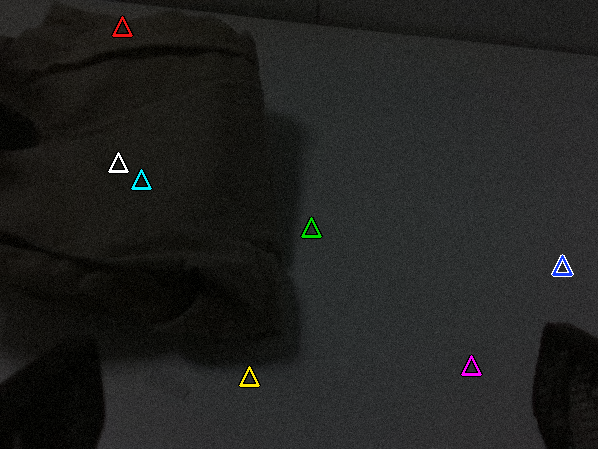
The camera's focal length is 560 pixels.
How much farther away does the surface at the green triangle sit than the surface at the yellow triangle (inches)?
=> 3.3 in
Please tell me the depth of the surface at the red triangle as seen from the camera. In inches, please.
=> 18.1 in
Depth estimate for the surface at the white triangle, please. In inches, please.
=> 15.5 in
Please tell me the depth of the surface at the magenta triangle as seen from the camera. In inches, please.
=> 15.4 in
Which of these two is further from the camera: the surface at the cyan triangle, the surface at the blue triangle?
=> The surface at the blue triangle
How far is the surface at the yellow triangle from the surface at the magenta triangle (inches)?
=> 6.0 in
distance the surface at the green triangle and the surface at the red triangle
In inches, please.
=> 8.8 in
